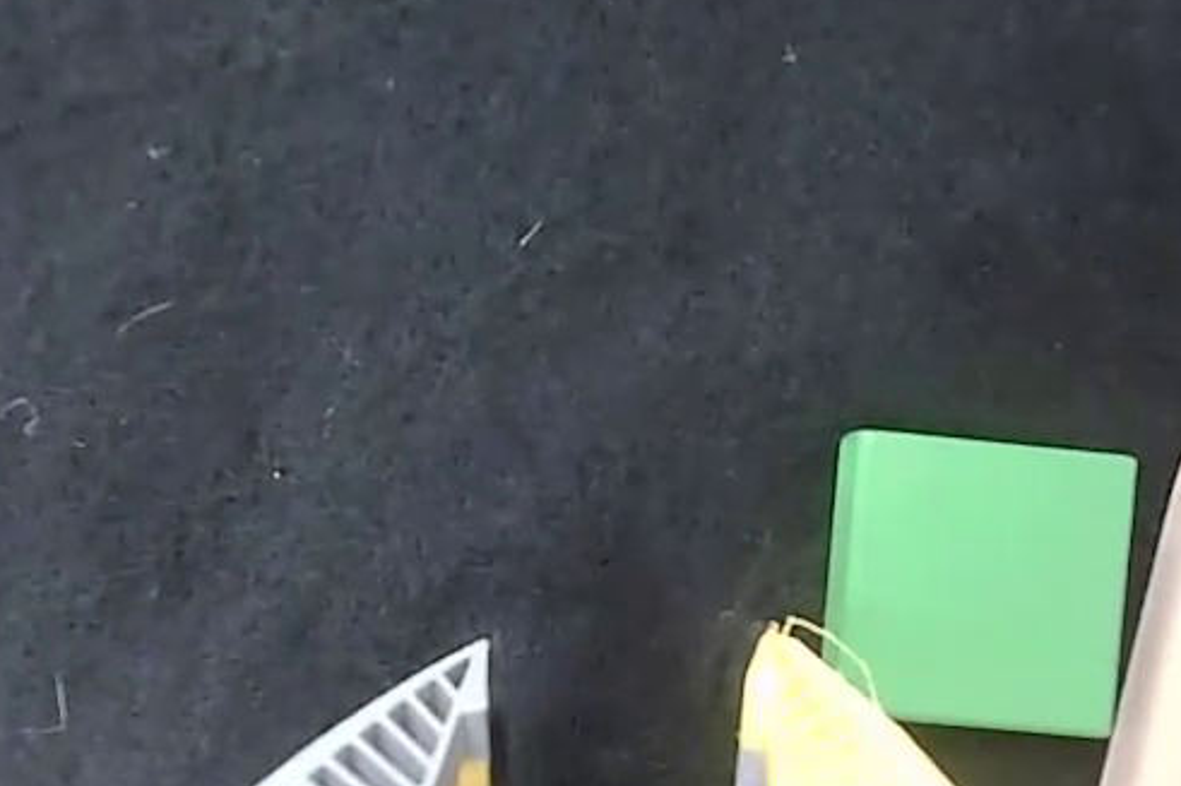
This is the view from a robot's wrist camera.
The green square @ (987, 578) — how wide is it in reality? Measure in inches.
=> I'd estimate 1.4 in.
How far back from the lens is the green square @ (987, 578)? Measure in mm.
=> 132 mm, roughly.
